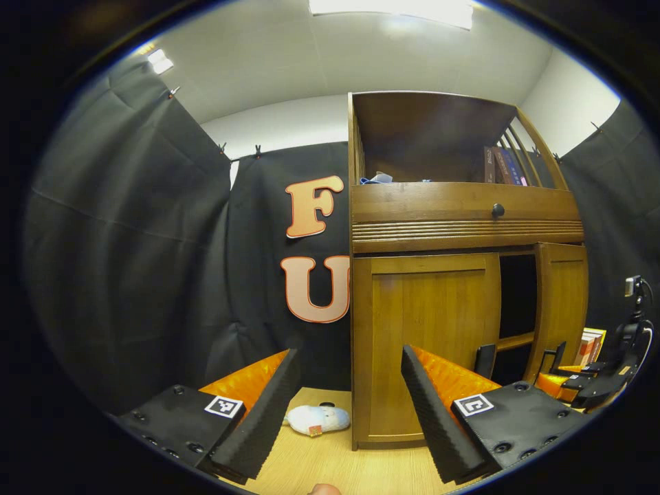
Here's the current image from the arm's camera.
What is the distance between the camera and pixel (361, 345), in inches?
13.4 in

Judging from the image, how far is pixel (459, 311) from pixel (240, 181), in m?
1.194 m

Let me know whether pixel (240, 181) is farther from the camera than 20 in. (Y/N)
Y

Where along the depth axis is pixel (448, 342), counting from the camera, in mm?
304 mm

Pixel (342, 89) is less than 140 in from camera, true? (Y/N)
Y

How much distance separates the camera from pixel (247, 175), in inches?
43.8 in

